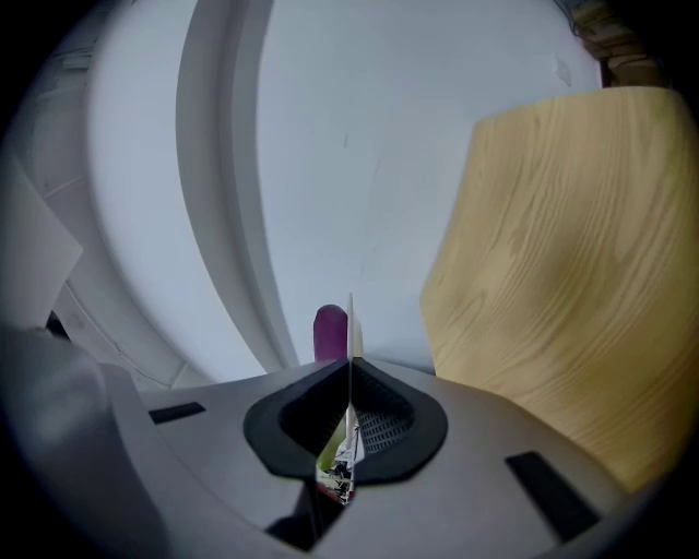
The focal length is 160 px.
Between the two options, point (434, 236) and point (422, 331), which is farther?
point (422, 331)

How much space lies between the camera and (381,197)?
43.6 cm

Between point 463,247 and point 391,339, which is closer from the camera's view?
point 463,247

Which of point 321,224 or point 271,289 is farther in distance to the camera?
point 271,289

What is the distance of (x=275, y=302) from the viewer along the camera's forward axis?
2.499ft

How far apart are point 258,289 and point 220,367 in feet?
3.808

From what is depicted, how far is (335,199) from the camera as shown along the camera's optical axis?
45.8 centimetres

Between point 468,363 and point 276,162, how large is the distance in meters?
0.708

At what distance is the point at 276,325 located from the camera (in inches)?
34.41

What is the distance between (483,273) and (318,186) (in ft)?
1.553

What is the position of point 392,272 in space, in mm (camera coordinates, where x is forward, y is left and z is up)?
(572, -148, 22)

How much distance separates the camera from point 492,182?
0.813ft

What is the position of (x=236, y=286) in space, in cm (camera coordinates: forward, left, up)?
(63.6, 50.0, -3.5)

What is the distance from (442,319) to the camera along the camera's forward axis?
417mm

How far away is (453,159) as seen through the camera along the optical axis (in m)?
0.340

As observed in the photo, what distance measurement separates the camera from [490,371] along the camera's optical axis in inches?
8.09

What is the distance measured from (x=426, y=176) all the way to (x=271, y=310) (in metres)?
0.870

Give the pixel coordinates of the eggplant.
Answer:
[329, 331]
